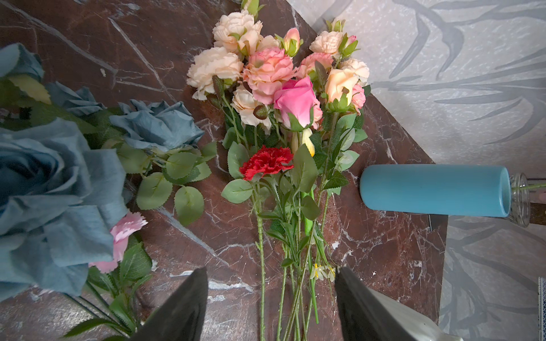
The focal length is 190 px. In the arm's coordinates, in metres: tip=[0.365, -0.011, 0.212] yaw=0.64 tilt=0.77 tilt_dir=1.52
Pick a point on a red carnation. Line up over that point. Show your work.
Red carnation: at (270, 161)
Where the gripper would land: (196, 222)
Offset right in the picture ≈ 0.067 m
Offset up in the picture ≈ 0.073 m
Picture right, in the arm's axes = (cos(yaw), sin(yaw)) = (cos(0.64), sin(0.64)) = (0.802, 0.597)
Picture up, in the arm's axes = (-sin(yaw), cos(yaw)) = (-0.597, 0.802)
Move = offset right * picture right + offset up * picture up = 0.067 * (0.802, 0.597) + 0.073 * (-0.597, 0.802) = (0.010, 0.099) m
Goal = tip + move = (0.365, -0.011) + (0.010, 0.099) = (0.375, 0.088) m
Length of the move = sqrt(0.010^2 + 0.099^2) = 0.100 m
Lined up already (within 0.02 m)? 0.100 >= 0.02, so no
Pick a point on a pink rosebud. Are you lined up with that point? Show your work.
Pink rosebud: at (359, 98)
Where the gripper would land: (196, 222)
Offset right in the picture ≈ 0.250 m
Offset up in the picture ≈ 0.190 m
Picture right, in the arm's axes = (cos(yaw), sin(yaw)) = (cos(0.64), sin(0.64)) = (0.802, 0.597)
Picture up, in the arm's axes = (-sin(yaw), cos(yaw)) = (-0.597, 0.802)
Move = offset right * picture right + offset up * picture up = 0.250 * (0.802, 0.597) + 0.190 * (-0.597, 0.802) = (0.087, 0.302) m
Goal = tip + move = (0.365, -0.011) + (0.087, 0.302) = (0.452, 0.291) m
Length of the move = sqrt(0.087^2 + 0.302^2) = 0.314 m
Lined up (within 0.02 m)? 0.314 >= 0.02, so no
